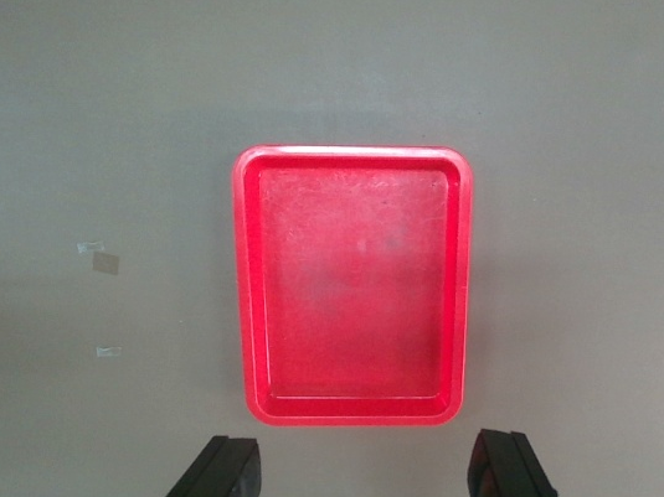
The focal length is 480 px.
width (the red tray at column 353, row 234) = 264 millimeters.
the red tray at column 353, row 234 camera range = 570 millimeters.
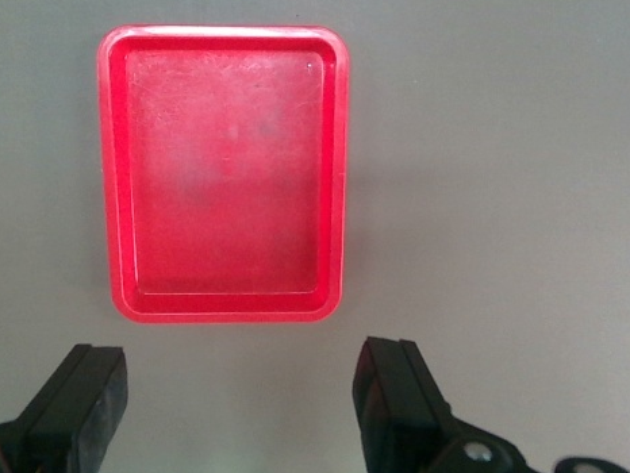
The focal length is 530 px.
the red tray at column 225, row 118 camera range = 590 millimeters.
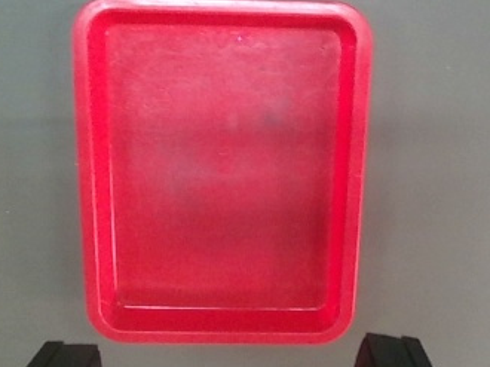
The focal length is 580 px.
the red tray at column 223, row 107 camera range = 550 millimeters.
